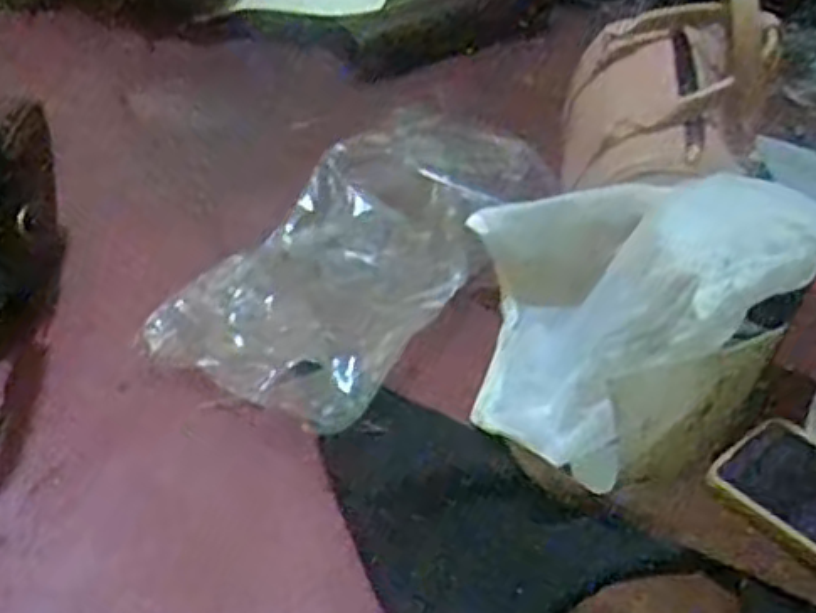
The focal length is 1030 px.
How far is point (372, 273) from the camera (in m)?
0.765
